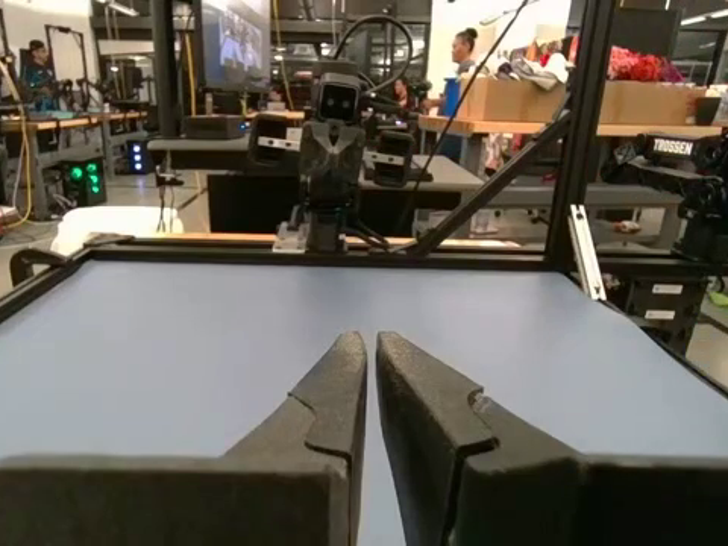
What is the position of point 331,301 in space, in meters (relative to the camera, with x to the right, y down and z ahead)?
(-0.042, 0.035, 0.618)

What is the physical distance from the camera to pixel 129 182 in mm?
4354

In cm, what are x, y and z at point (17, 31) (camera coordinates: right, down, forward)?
(-277.9, -194.3, 371.2)

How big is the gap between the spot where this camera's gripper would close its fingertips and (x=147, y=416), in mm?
329

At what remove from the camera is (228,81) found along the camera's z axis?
3.696 ft

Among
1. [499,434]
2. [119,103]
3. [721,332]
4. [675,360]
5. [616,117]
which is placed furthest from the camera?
[119,103]

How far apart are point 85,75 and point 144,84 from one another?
59.9cm

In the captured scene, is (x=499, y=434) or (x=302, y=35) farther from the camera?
(x=302, y=35)

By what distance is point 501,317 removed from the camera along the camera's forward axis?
59.3 cm

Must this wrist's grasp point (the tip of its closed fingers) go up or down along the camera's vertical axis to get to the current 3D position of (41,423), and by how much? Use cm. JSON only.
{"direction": "down", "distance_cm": 9.6}

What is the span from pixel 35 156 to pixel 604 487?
13.887ft

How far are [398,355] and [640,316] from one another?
2.638 ft

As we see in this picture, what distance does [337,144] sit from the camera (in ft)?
1.803

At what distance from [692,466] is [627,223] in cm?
305.1

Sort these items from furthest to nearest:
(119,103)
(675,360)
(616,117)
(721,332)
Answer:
(119,103) > (721,332) > (616,117) > (675,360)

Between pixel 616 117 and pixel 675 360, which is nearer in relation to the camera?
pixel 675 360

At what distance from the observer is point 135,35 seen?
4.333 metres

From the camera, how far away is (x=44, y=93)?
3659mm

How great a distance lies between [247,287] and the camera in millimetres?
644

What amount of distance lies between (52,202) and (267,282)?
3.888 m

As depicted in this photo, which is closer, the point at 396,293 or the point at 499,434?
the point at 499,434

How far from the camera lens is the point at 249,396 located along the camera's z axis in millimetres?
407

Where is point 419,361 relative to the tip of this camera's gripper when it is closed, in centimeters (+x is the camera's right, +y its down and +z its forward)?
(0.8, -0.4, -2.1)

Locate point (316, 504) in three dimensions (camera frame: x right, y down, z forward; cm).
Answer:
(-0.4, 1.7, 3.5)

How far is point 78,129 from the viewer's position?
3.917 meters

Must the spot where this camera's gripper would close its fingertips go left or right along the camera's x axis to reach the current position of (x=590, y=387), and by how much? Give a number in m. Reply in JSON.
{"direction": "right", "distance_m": 0.201}

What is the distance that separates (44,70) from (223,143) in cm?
370.0
